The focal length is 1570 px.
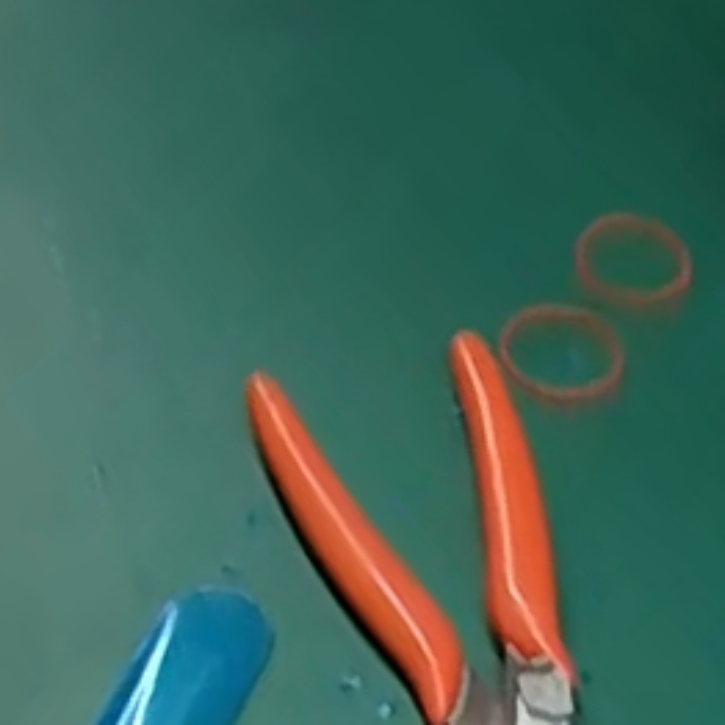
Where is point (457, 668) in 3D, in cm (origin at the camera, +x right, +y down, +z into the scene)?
(1.9, 6.0, 31.9)

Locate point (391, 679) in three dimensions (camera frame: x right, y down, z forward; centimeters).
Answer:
(0.5, 6.3, 32.3)

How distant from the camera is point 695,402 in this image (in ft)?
1.236

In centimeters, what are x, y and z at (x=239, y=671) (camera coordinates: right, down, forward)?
(-2.5, 6.2, 32.6)

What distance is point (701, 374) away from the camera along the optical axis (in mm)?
382

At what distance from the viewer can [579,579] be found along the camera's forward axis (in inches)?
13.21

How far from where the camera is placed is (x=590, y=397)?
1.215ft

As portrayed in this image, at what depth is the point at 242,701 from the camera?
0.321 meters

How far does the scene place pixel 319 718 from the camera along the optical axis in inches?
12.46

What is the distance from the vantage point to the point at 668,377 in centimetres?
38.0

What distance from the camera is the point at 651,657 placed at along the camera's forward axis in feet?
1.074

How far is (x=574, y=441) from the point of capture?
1.179 feet

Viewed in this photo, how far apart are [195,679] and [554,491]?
3.43 inches
